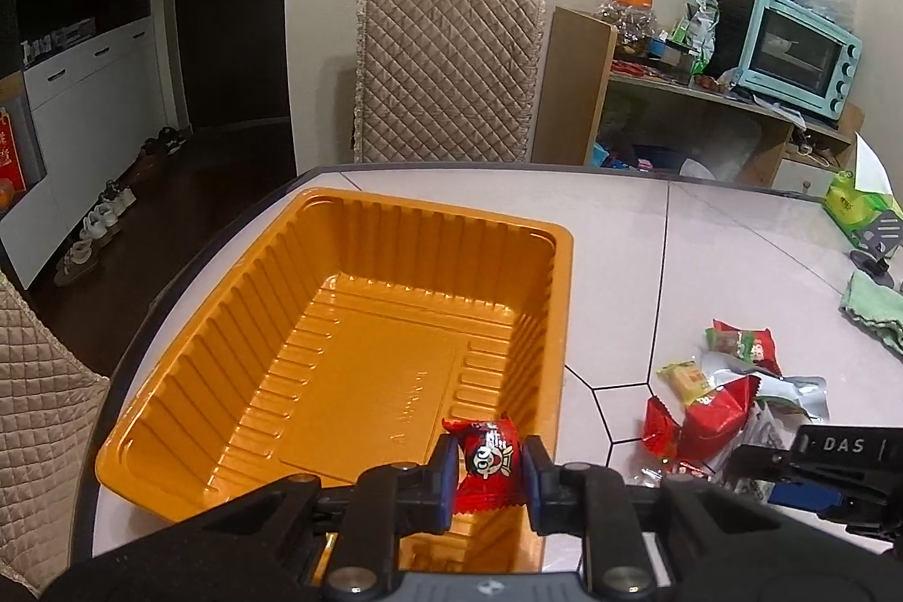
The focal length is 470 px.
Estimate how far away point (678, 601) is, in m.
0.052
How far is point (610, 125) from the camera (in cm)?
130.4
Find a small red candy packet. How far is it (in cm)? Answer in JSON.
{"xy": [487, 460], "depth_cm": 14.0}
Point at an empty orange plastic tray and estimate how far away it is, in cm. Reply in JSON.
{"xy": [208, 349], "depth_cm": 24.0}
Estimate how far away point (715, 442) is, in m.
0.262
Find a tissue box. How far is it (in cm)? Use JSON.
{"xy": [863, 204], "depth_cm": 54.1}
